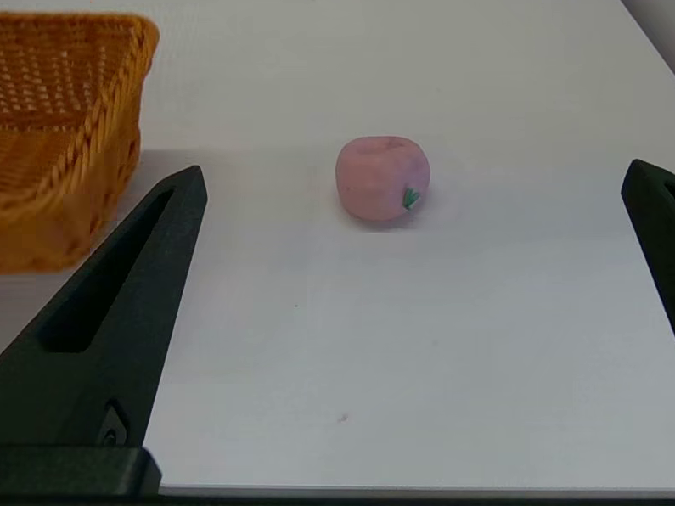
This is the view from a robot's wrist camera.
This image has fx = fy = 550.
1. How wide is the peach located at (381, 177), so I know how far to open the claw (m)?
About 0.06 metres, judging by the image.
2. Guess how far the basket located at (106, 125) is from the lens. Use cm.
Depth: 33 centimetres.
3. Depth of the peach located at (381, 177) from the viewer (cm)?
36 centimetres from the camera.
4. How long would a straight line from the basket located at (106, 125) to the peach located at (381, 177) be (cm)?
approx 17 centimetres
